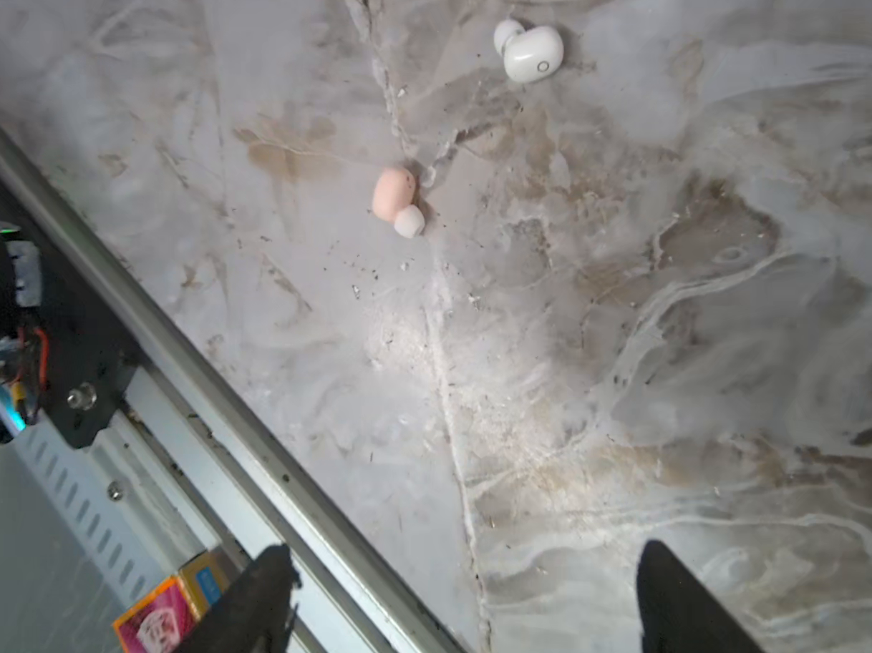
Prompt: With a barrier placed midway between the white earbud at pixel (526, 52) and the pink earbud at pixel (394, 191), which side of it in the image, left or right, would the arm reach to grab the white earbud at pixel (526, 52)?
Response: right

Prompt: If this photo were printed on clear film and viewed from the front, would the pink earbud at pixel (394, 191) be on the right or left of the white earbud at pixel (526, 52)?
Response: left

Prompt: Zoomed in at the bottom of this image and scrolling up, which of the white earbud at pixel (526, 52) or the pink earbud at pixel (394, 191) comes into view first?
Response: the pink earbud

